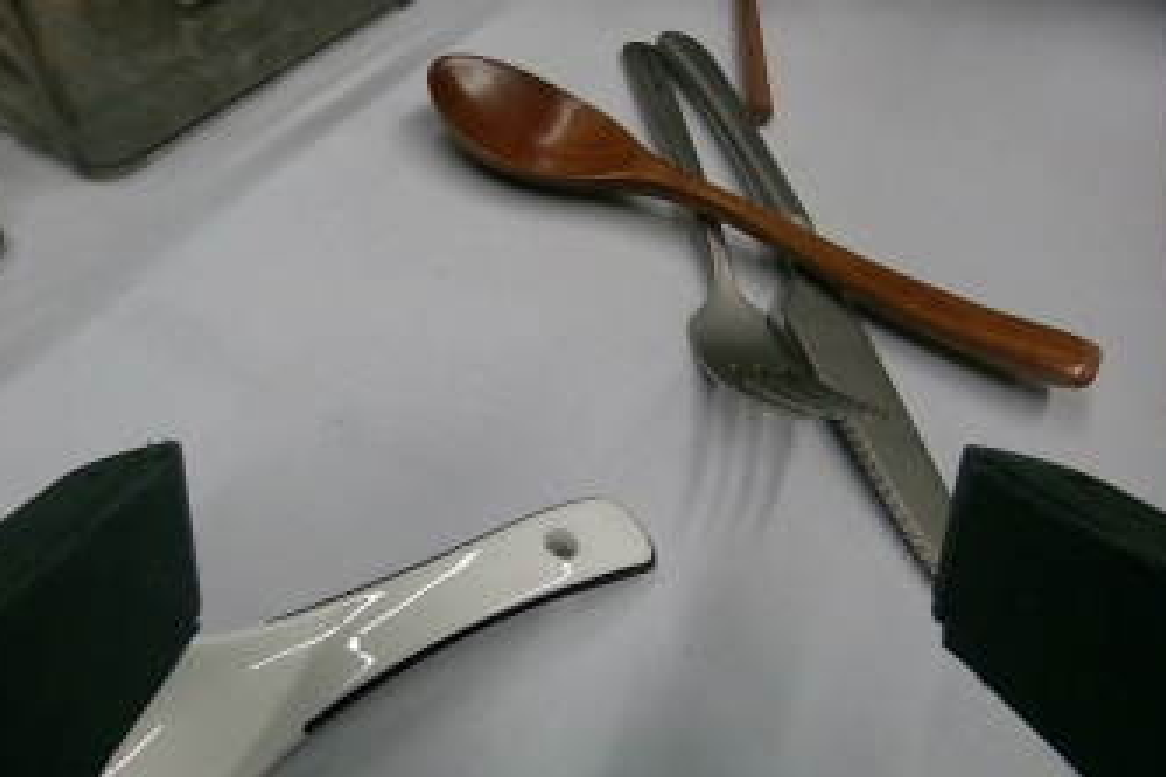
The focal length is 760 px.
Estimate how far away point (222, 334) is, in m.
0.172
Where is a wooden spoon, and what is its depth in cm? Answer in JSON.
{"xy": [530, 131], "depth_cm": 20.9}
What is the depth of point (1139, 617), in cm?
6.4
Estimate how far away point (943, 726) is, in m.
0.128
